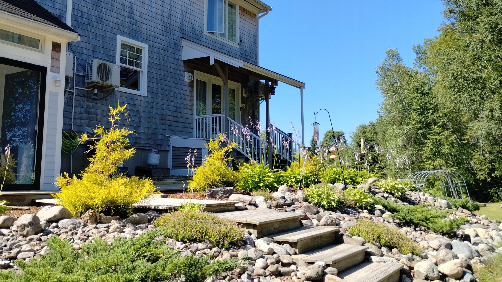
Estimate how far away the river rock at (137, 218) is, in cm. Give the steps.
Edges: (123, 220), (148, 217)
Actual size ≈ 22.8 cm
Size in the image = √((148 - 123)² + (220 - 217)²) = 25 px
Focal length ≈ 450 px
Distance from the camera = focal length × actual size / size in the image = 450 × 22.8 / 25 = 410.4 cm
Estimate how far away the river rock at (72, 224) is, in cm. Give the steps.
Edges: (57, 223), (86, 223)
Actual size ≈ 28.3 cm
Size in the image = 86 - 57 = 29 px
Distance from the camera = focal length × actual size / size in the image = 450 × 28.3 / 29 = 439.1 cm
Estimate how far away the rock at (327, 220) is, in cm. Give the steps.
Edges: (319, 221), (336, 221)
Actual size ≈ 18.6 cm
Size in the image = 336 - 319 = 17 px
Distance from the camera = focal length × actual size / size in the image = 450 × 18.6 / 17 = 492.4 cm
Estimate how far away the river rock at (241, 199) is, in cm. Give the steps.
Edges: (229, 197), (253, 202)
Actual size ≈ 35.8 cm
Size in the image = √((253 - 229)² + (202 - 197)²) = 25 px
Distance from the camera = focal length × actual size / size in the image = 450 × 35.8 / 25 = 644.4 cm
